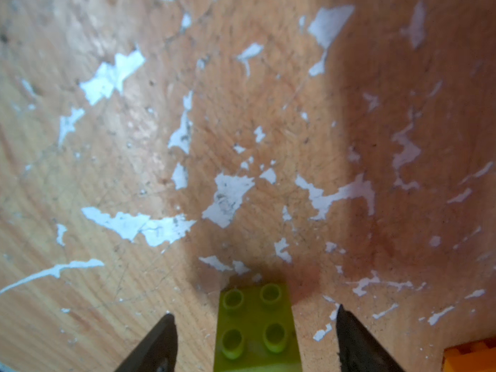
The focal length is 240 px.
[request] What left/right and up/down correction puts the studs-up lime brick at (258,366) dead ahead of the jaws?
[reply] left 0.000 m and down 0.004 m
